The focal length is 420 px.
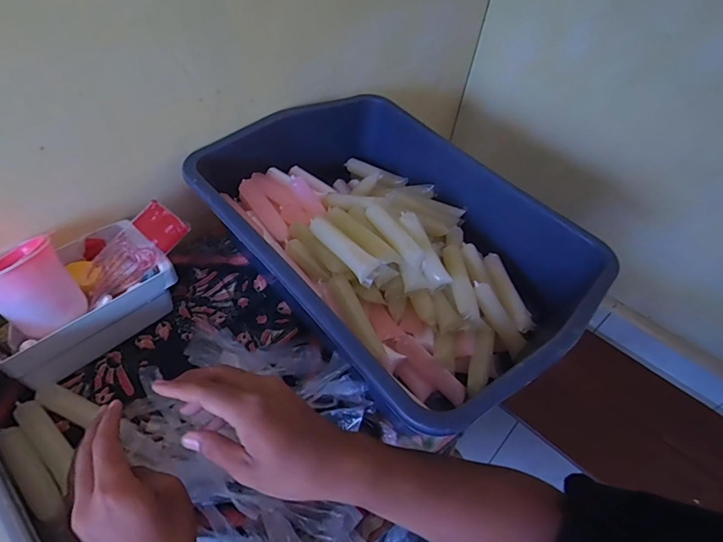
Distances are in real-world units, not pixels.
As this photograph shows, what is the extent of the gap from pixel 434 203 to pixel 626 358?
73.5 cm

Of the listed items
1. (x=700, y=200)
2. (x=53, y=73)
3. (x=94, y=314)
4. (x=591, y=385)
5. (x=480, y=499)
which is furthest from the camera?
(x=591, y=385)

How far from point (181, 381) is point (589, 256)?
48.4 centimetres

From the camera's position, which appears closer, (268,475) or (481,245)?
(268,475)

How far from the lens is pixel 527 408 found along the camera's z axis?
1.14m

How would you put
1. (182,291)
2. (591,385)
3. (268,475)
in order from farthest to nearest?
(591,385) → (182,291) → (268,475)

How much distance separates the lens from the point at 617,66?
2.089 feet

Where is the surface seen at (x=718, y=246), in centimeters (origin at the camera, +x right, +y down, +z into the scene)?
(74.5, -5.1, 88.1)

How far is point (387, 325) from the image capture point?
53.2cm

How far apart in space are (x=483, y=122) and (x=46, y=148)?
0.95m

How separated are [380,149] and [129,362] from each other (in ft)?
1.58

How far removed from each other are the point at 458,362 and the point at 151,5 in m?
0.55

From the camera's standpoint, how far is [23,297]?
432 mm

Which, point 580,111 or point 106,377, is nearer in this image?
point 106,377

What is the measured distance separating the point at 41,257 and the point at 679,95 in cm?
79.4

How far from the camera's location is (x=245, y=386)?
1.113 ft

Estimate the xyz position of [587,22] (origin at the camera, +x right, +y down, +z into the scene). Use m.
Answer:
(0.347, -0.380, 0.648)

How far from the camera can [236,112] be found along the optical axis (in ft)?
1.91

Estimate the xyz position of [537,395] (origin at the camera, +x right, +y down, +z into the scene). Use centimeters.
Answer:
(45.8, 32.4, 109.9)

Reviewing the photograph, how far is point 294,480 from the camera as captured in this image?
1.049 ft

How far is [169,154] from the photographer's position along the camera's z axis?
1.779 feet

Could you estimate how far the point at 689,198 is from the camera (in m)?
0.81
